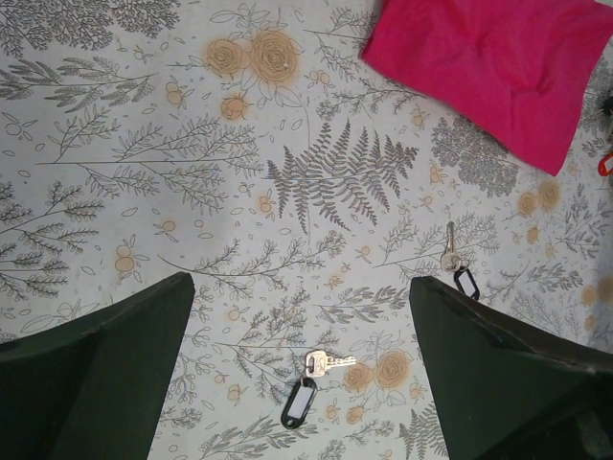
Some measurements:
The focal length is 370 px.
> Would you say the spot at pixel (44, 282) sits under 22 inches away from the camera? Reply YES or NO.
YES
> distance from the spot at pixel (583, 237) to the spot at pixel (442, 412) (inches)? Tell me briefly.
Looks like 19.1 inches.
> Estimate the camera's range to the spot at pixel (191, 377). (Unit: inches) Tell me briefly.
That's 11.8 inches.
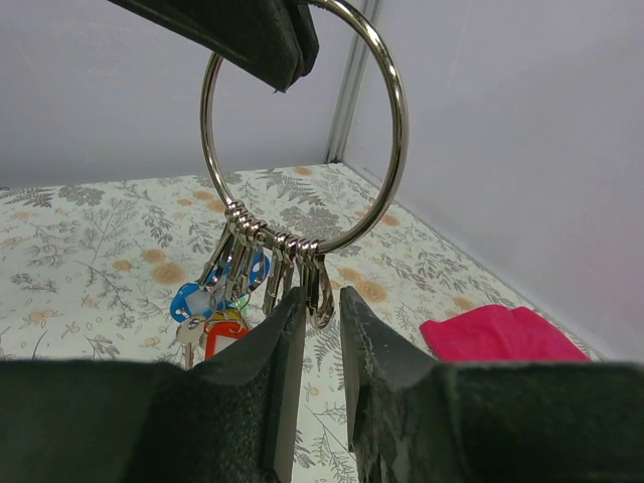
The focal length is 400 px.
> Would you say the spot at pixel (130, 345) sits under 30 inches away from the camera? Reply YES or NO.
YES
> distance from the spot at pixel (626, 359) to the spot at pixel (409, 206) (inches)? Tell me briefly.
Looks like 17.2 inches.
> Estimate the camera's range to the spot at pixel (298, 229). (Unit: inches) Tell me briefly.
That's 24.8 inches.
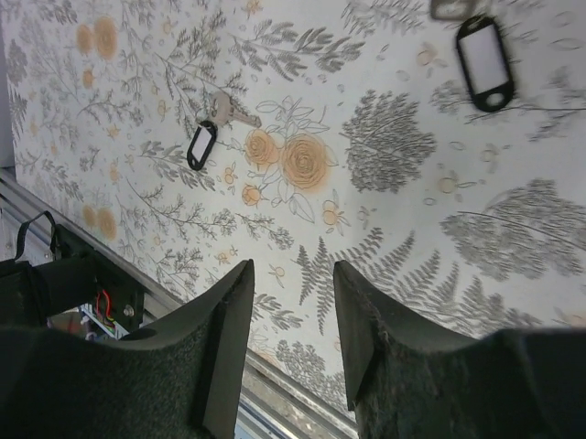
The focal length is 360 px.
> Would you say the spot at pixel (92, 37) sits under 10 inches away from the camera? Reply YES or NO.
NO
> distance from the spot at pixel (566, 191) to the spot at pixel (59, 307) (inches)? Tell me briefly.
Looks like 18.9 inches.
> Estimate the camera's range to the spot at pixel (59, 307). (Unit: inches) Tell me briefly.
That's 16.1 inches.
